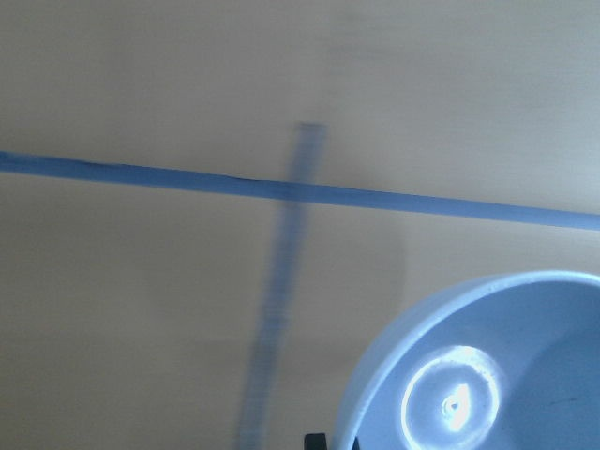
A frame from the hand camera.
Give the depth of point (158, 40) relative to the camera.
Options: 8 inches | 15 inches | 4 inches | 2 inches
8 inches
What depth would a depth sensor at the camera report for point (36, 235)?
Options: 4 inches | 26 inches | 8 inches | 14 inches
8 inches
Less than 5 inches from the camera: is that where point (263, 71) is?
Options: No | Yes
No
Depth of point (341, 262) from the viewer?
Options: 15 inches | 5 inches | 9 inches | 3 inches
9 inches
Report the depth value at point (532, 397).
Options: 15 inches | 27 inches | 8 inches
8 inches
